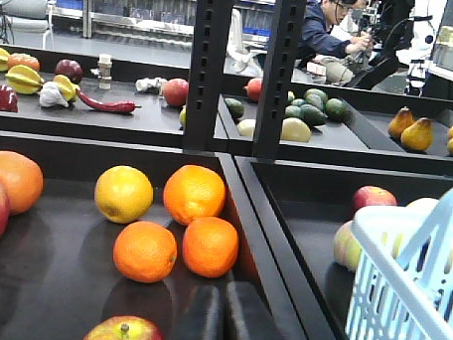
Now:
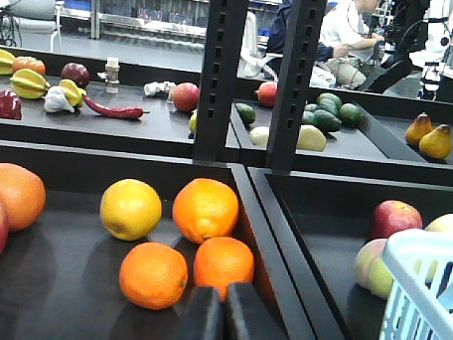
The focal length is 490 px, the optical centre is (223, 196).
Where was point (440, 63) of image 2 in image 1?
[425, 60]
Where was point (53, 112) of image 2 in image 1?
[47, 107]
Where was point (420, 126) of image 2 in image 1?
[402, 120]
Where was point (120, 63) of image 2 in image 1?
[112, 59]
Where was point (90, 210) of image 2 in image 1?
[86, 196]
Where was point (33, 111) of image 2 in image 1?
[28, 105]
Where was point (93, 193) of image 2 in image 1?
[88, 181]
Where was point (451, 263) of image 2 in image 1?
hidden
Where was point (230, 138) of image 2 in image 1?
[219, 130]
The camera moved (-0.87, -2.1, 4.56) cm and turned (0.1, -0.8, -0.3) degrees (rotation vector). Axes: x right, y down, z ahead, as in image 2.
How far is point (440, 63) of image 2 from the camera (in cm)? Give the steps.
In image 1: (425, 60)
Lens distortion: small
Without the rotation = (425, 60) rotated by (-0.1, 0.8, 0.3) degrees = (434, 61)
Disparity in x = 434 - 440 = -6 px, too small to triangulate
Depth by eye ≈ 235.4 cm
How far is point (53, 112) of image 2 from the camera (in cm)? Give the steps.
In image 1: (47, 107)
Lens distortion: small
Without the rotation = (47, 107) rotated by (-0.1, 0.8, 0.3) degrees = (55, 107)
Disparity in y = 107 - 112 = -5 px, too small to triangulate
Depth by eye ≈ 116.7 cm
